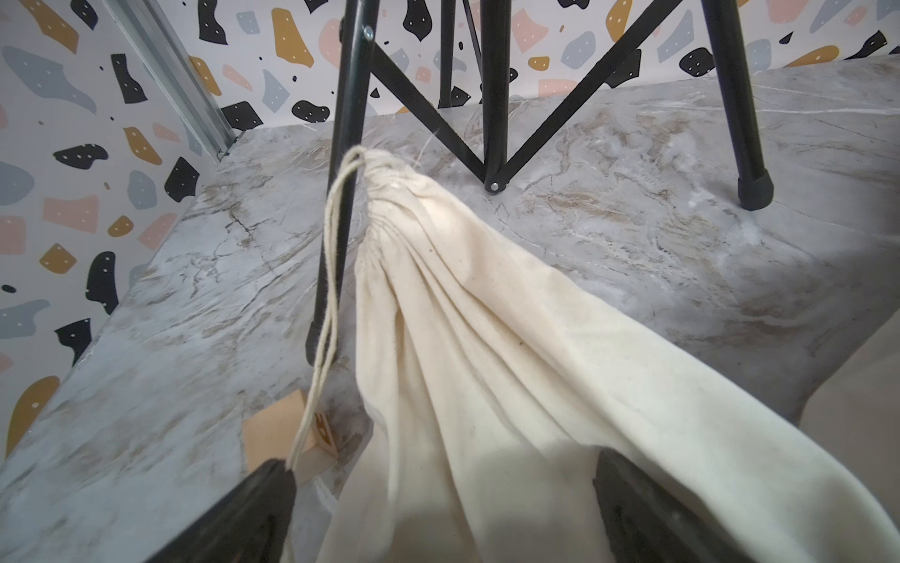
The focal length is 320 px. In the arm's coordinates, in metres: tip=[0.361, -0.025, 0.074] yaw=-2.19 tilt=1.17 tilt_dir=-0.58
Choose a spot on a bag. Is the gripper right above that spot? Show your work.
Bag: at (507, 376)
Where the gripper would land: (447, 478)
Offset right in the image ≈ 0.021 m
Offset up in the image ≈ 0.024 m
Image right, in the arm's axes = (cos(yaw), sin(yaw)) = (cos(-2.19), sin(-2.19)) = (-0.580, -0.814)
Image up, in the arm's axes = (-sin(yaw), cos(yaw)) = (0.814, -0.580)
Move = offset right × image right + offset up × image up = 0.021 × (-0.580, -0.814) + 0.024 × (0.814, -0.580) = (0.007, -0.031) m
New position = tip + move = (0.361, -0.025) + (0.007, -0.031) = (0.368, -0.056) m
Length of the move = √(0.007² + (-0.031)²) = 0.032 m
Lined up (within 0.02 m)? 0.032 ≥ 0.02, so no
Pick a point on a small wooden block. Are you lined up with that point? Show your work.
Small wooden block: at (270, 429)
Where the gripper would land: (447, 478)
Offset right in the image ≈ -0.086 m
Offset up in the image ≈ 0.028 m
Image right, in the arm's axes = (cos(yaw), sin(yaw)) = (cos(-2.19), sin(-2.19)) = (-0.580, -0.814)
Image up, in the arm's axes = (-sin(yaw), cos(yaw)) = (0.814, -0.580)
Move = offset right × image right + offset up × image up = -0.086 × (-0.580, -0.814) + 0.028 × (0.814, -0.580) = (0.073, 0.054) m
New position = tip + move = (0.361, -0.025) + (0.073, 0.054) = (0.434, 0.029) m
Length of the move = √(0.073² + 0.054²) = 0.091 m
Lined up (within 0.02 m)? 0.091 ≥ 0.02, so no
